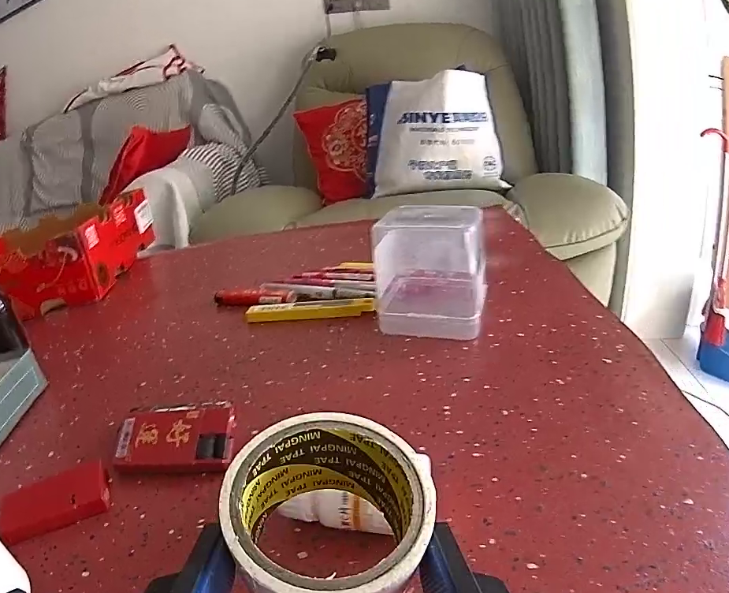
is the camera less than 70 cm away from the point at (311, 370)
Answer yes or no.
yes
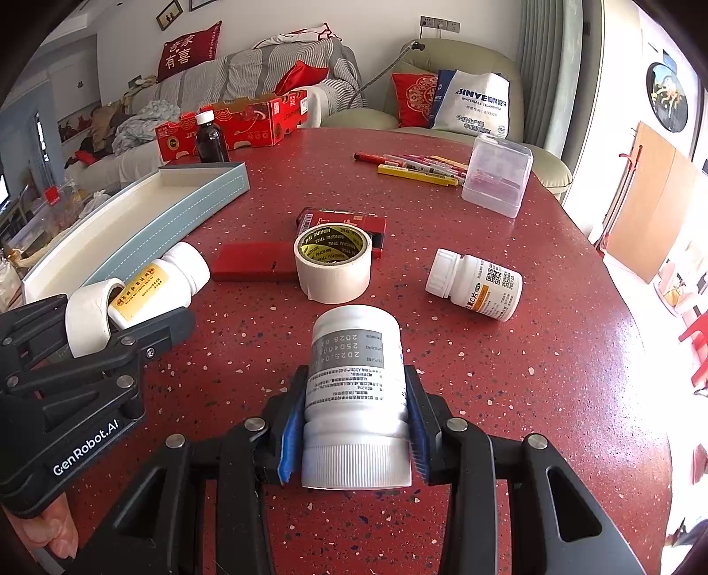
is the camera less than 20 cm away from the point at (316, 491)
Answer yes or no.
yes
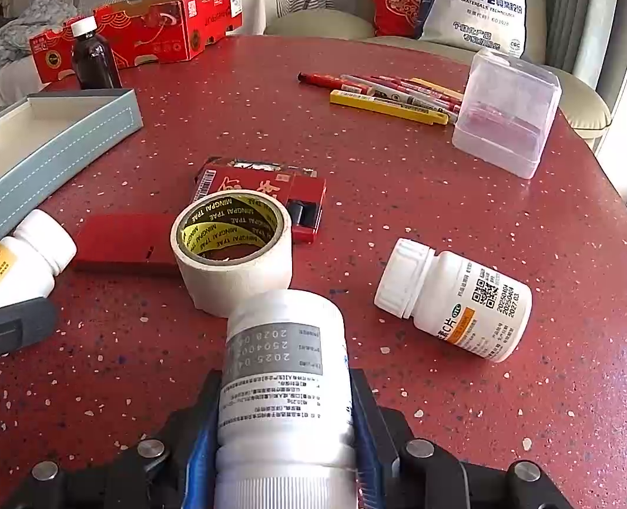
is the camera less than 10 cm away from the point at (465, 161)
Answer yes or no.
no
